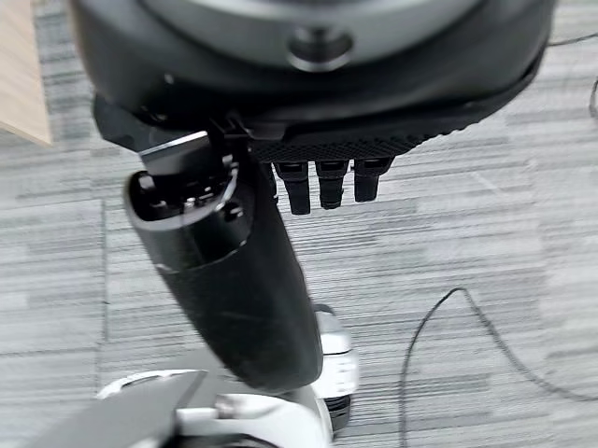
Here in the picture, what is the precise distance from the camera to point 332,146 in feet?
0.230

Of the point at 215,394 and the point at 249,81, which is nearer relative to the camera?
the point at 249,81

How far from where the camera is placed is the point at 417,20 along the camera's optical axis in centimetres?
4.0

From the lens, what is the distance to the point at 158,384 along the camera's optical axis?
0.147 m

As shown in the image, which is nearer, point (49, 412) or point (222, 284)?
point (222, 284)

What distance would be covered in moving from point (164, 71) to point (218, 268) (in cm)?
3.9

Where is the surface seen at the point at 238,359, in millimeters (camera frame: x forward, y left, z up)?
(83, 18, -37)

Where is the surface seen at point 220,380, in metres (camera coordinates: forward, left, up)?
(0.140, 0.039, -0.073)

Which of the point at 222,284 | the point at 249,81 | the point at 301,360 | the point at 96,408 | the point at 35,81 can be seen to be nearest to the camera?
the point at 249,81

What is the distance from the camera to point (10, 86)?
0.466 metres

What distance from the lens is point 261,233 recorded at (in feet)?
0.225

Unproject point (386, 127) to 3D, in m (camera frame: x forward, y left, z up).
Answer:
(0.062, -0.019, 0.023)

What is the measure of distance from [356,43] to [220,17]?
2.0 centimetres

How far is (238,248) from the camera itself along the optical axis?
2.54 inches

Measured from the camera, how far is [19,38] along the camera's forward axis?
492 millimetres

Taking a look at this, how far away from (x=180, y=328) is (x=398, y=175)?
0.512m

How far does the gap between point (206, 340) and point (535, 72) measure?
9.8 cm

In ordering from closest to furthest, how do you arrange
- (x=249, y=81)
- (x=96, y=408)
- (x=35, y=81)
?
(x=249, y=81) → (x=96, y=408) → (x=35, y=81)

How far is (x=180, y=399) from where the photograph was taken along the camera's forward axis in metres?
0.132

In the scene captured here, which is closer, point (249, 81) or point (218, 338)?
point (249, 81)

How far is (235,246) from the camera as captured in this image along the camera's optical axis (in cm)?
6.4
